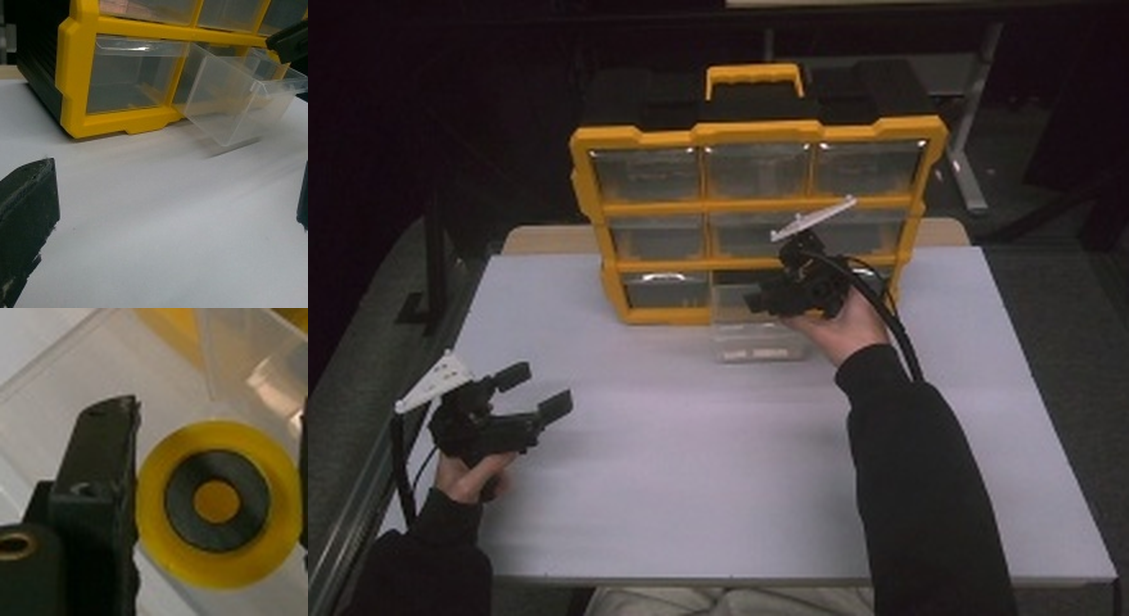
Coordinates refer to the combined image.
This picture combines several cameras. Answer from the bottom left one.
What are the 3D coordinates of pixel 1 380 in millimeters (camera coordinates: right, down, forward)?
(-67, -37, 271)

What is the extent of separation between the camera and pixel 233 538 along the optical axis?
0.09 meters

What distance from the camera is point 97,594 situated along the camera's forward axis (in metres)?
0.08

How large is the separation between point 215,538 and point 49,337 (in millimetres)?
209

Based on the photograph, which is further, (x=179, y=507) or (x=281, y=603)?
(x=281, y=603)

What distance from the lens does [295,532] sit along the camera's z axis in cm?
8.8

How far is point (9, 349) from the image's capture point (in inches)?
10.92

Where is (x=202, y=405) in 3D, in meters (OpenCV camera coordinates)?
(0.020, -0.023, 0.249)

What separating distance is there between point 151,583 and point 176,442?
0.14 metres

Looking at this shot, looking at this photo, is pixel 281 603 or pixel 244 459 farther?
pixel 281 603

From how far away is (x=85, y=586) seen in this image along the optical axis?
0.246ft

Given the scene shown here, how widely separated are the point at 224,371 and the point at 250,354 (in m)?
0.02

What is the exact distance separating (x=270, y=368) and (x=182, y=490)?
88mm

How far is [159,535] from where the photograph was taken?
8.9 centimetres

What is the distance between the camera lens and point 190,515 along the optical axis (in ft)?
0.29

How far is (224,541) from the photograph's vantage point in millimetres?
87
